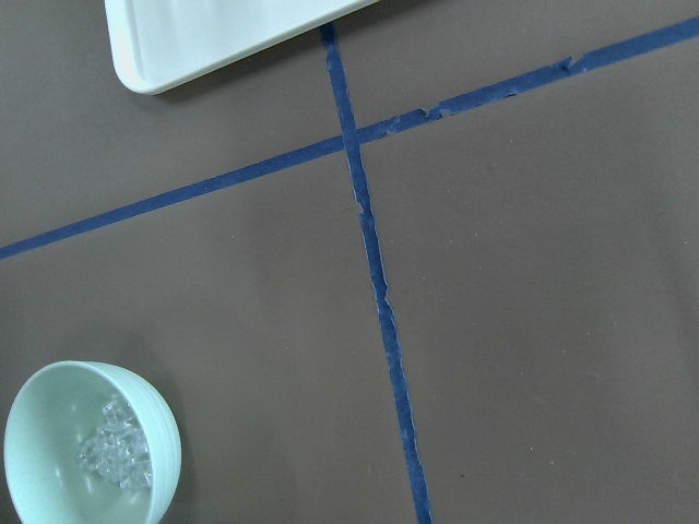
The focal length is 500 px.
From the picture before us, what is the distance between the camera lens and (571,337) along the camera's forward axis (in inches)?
10.85

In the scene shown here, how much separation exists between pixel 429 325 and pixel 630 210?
126 millimetres

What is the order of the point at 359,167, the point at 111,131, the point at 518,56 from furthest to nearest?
the point at 111,131
the point at 359,167
the point at 518,56

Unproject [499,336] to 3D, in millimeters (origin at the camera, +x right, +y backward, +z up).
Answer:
(85, -289, -44)

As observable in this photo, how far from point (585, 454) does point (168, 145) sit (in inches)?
13.43

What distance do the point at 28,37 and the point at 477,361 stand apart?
45.5cm

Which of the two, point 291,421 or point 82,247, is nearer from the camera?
point 291,421

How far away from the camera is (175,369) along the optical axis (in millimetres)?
373

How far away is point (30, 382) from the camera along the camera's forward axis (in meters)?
0.352

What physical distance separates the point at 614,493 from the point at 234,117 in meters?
0.328

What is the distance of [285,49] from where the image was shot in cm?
34.1

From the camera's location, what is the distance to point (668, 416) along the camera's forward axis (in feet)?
0.848

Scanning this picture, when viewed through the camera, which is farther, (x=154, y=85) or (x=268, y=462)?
(x=154, y=85)

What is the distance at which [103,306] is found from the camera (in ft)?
1.310

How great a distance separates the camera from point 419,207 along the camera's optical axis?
30.7 cm

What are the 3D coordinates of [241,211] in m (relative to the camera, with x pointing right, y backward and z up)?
(-0.076, -0.353, 0.034)

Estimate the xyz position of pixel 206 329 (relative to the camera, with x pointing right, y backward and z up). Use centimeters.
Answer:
(-10.3, -36.3, -4.9)

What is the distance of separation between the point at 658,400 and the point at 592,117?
153mm

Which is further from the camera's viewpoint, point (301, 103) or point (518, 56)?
point (301, 103)

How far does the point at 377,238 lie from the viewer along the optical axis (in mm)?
316

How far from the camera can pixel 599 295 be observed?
27.1 cm

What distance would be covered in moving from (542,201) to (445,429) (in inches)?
5.67

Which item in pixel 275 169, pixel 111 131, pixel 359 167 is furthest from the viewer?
pixel 111 131
